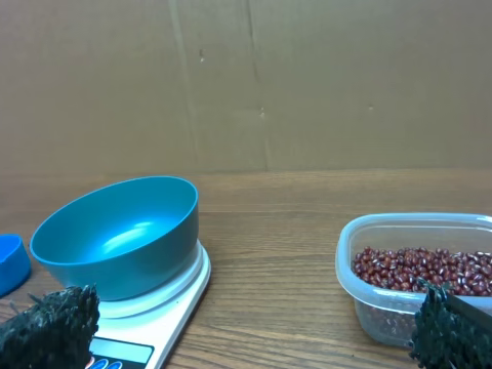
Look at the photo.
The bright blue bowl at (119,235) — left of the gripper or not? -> yes
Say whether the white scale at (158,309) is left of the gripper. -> yes
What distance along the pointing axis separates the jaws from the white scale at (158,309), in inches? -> 6.7
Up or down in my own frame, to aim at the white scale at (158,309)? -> down
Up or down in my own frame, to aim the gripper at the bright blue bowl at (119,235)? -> down
